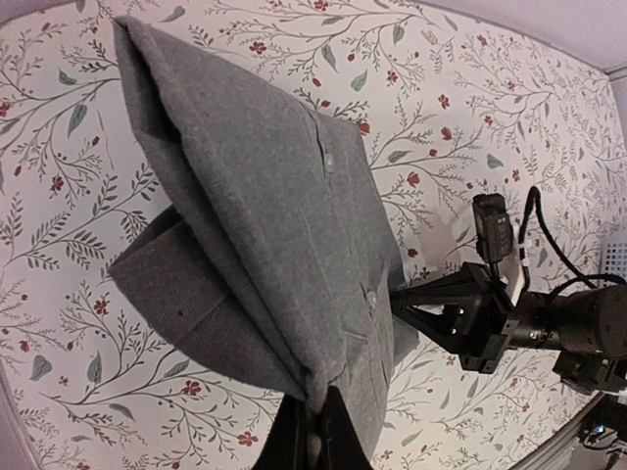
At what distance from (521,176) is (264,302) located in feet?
1.392

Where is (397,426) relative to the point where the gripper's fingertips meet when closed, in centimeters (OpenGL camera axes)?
(9.6, -16.7, -22.7)

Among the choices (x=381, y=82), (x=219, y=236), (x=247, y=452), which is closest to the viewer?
(x=219, y=236)

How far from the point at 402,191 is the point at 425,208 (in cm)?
3.3

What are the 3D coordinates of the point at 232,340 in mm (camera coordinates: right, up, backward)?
(-21, -29, -84)

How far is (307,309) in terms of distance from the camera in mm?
93

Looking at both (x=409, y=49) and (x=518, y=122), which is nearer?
(x=409, y=49)

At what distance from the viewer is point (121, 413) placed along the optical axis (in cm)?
24.1

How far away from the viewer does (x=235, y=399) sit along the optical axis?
27.2 centimetres

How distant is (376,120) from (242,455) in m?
0.358

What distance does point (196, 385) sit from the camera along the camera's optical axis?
0.862ft

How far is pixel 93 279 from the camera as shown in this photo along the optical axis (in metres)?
0.240

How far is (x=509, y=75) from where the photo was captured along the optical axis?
1.257 ft

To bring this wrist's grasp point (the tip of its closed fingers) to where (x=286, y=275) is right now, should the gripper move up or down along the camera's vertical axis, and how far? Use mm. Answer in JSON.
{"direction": "up", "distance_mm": 40}

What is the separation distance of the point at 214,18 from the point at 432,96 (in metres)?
0.247

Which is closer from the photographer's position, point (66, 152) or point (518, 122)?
point (66, 152)

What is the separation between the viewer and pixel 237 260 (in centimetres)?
8.2

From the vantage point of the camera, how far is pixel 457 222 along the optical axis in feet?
1.127

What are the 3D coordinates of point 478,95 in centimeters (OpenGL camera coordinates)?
(21.1, 16.9, -36.0)

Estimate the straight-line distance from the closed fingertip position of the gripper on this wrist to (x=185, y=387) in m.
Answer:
0.218

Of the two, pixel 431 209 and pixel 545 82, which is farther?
pixel 545 82

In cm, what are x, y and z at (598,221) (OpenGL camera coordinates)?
(52.2, 1.6, -45.1)

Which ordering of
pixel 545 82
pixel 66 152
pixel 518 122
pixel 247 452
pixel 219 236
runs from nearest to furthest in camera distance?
pixel 219 236, pixel 66 152, pixel 247 452, pixel 518 122, pixel 545 82

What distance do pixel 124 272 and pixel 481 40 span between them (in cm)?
49.2

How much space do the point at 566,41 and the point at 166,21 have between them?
652 millimetres

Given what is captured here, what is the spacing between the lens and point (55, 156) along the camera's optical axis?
0.229m

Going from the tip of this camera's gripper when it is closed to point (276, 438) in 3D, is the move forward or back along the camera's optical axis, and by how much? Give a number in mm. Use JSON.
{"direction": "back", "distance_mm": 28}
